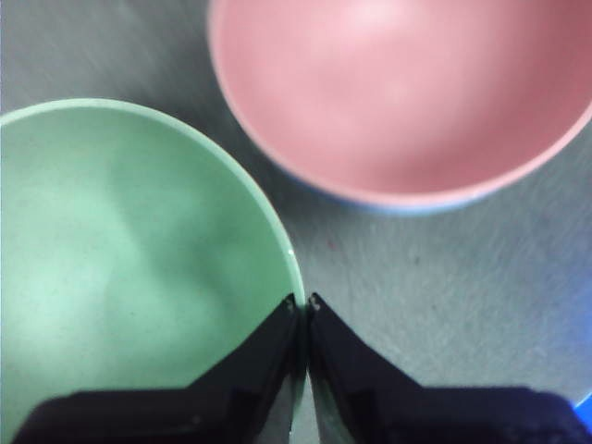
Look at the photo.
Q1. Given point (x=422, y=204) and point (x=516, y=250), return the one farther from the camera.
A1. point (x=516, y=250)

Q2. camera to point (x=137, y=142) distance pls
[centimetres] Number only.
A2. 13.9

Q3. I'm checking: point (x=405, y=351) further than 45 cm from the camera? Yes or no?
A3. no

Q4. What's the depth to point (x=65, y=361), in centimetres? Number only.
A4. 16.0

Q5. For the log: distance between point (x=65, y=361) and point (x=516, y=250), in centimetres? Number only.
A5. 22.8

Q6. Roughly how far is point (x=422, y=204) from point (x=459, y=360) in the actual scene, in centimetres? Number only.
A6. 11.9

